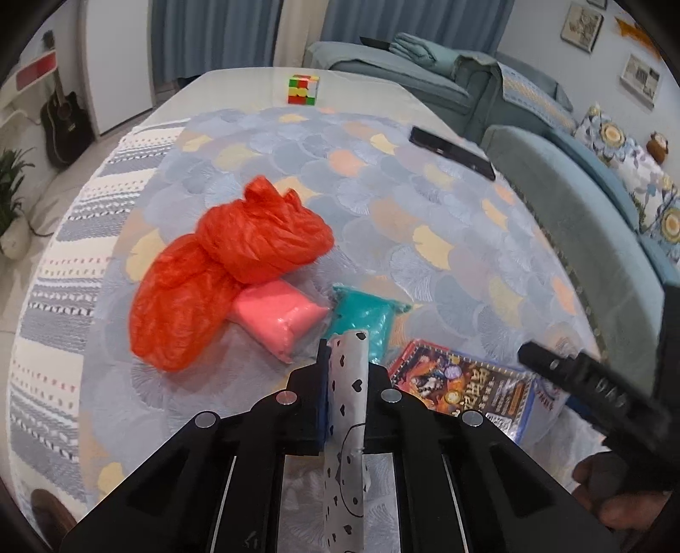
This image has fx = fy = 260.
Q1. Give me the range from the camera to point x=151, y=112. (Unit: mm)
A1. 1160mm

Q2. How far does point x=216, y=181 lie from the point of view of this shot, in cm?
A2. 24.2cm

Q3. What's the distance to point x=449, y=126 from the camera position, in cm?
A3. 103.6cm

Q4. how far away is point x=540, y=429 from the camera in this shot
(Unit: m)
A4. 0.147m

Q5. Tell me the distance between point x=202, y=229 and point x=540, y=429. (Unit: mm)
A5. 305mm

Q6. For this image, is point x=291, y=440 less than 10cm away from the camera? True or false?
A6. True

